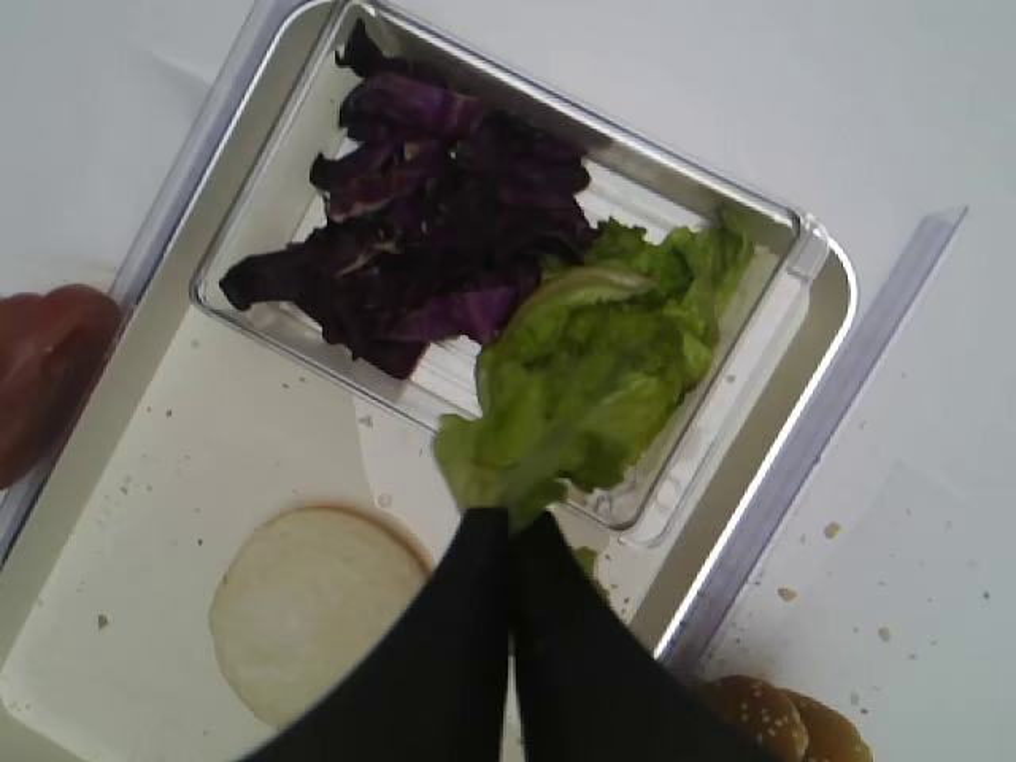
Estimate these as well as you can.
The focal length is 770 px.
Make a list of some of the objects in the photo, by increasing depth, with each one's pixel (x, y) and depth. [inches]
1. seeded brown bun: [762, 710], 10.5 in
2. red tomato: [53, 346], 11.7 in
3. clear plastic container: [635, 180], 12.6 in
4. white bread bun: [310, 592], 12.9 in
5. white tray: [196, 432], 13.6 in

